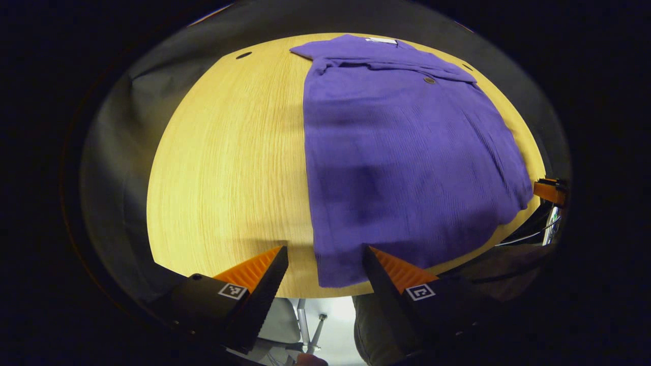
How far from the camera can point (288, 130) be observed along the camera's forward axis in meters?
0.191

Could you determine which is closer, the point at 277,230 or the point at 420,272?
the point at 420,272

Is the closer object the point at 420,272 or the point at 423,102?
the point at 420,272

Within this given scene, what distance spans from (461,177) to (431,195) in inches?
2.17

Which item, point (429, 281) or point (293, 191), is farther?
point (293, 191)

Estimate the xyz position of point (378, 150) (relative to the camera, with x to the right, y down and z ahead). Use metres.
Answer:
(0.058, -0.044, 0.167)

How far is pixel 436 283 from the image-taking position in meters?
0.062

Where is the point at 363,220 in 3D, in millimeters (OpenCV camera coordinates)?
(37, 38, 151)

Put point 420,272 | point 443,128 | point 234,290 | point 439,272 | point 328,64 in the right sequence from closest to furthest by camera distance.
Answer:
point 234,290
point 420,272
point 439,272
point 443,128
point 328,64

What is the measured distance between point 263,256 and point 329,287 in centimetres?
7.9

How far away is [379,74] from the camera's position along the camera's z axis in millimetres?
211

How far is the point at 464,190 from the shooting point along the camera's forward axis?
140 mm

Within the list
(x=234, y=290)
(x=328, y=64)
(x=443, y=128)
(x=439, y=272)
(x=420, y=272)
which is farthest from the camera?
(x=328, y=64)

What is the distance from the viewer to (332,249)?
0.476 feet

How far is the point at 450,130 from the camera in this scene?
6.45 inches

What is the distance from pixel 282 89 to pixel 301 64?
0.346 feet

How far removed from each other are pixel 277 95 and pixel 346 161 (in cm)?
17.3

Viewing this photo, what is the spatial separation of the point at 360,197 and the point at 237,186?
0.464ft

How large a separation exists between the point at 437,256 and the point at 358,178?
0.133 metres

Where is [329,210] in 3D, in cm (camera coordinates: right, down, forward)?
(0.4, 2.7, 15.7)

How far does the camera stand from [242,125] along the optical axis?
0.202 metres

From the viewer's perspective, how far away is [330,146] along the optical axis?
0.176 m

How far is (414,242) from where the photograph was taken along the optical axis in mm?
138
